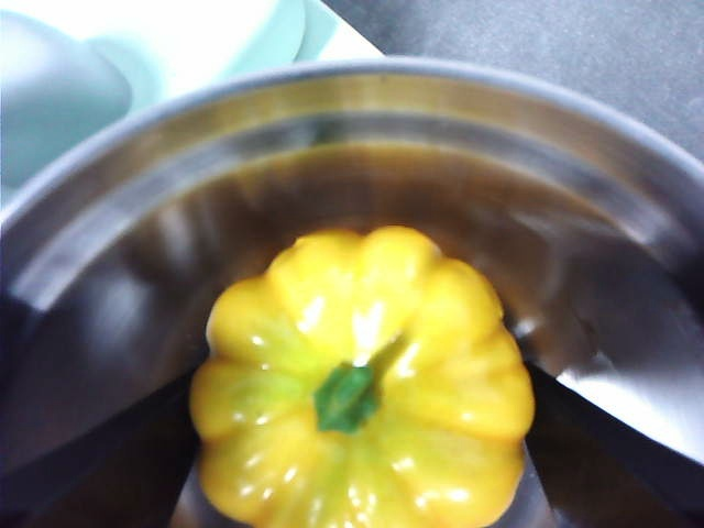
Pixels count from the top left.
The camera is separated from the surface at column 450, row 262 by 4.0 in.
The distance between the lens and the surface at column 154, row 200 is 3.4 in.
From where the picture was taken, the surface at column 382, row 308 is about 3.6 in away.
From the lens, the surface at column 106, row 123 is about 4.7 in away.
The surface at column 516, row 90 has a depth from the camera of 3.0 in.
